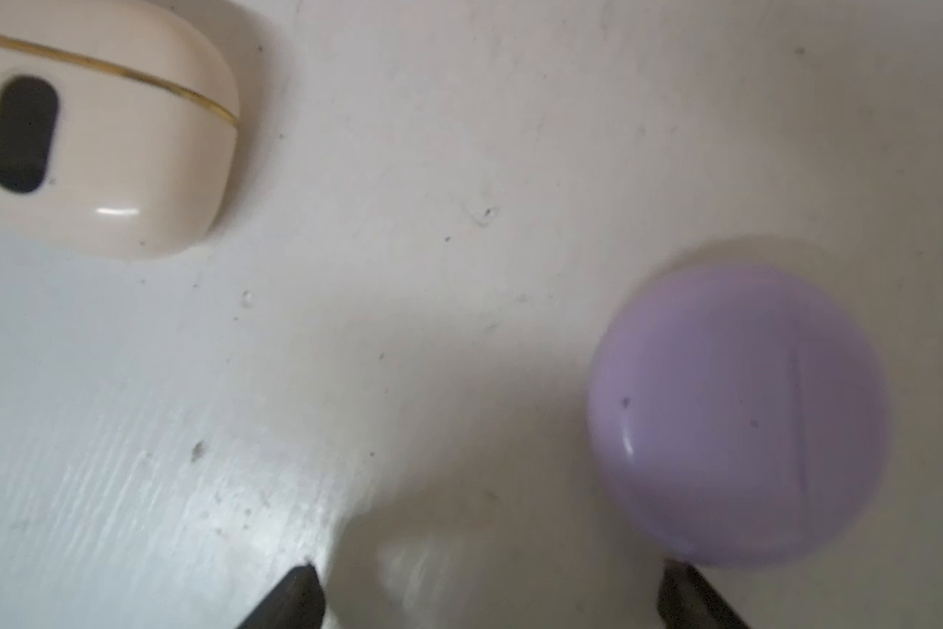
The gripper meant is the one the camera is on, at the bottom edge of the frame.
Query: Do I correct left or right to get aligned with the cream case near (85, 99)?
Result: Left
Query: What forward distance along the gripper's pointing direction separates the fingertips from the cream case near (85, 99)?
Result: Approximately 0.029 m
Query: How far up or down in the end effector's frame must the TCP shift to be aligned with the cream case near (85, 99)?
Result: Up: 0.080 m
